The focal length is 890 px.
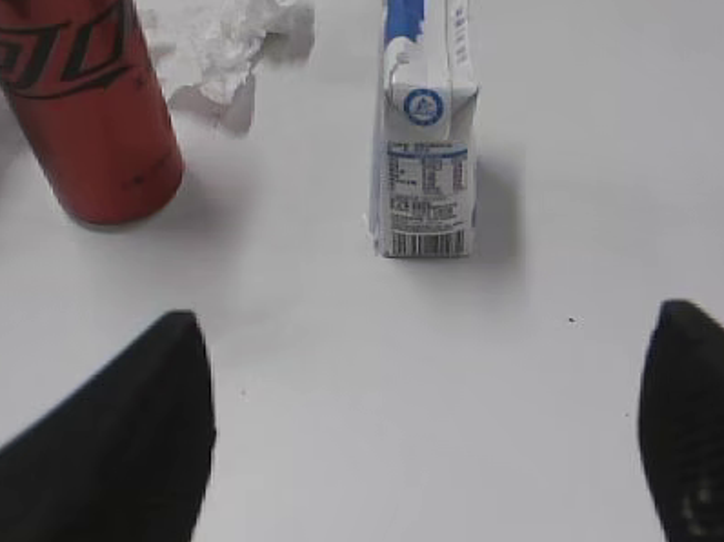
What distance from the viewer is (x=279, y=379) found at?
1.173ft

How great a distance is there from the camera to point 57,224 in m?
0.404

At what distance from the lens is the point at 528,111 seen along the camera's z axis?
43.5 centimetres

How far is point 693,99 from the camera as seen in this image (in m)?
0.436

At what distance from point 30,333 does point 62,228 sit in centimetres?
5.2

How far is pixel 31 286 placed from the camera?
0.386 metres

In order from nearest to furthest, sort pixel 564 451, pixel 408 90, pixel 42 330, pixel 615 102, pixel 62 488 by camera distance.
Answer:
pixel 62 488, pixel 408 90, pixel 564 451, pixel 42 330, pixel 615 102

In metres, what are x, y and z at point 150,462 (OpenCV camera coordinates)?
(-0.023, 0.020, 0.101)

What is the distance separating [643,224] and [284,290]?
162 mm

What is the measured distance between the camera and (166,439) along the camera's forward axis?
10.6 centimetres

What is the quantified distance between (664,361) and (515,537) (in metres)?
0.226

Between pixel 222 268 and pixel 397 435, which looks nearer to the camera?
pixel 397 435

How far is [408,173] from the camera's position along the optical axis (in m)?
0.338

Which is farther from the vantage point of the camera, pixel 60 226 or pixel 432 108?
pixel 60 226

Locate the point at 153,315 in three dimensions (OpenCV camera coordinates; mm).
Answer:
(-84, 18, 376)

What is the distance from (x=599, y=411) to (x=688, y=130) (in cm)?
16.3

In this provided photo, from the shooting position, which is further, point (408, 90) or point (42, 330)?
point (42, 330)

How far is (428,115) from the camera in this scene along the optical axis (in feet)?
1.026

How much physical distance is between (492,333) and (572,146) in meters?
0.113

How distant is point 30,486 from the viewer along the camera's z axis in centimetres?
8.3

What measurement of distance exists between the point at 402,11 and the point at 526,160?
0.120 m

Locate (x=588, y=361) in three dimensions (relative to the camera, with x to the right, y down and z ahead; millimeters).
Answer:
(91, 36, 356)

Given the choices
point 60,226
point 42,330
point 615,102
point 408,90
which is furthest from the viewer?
point 615,102
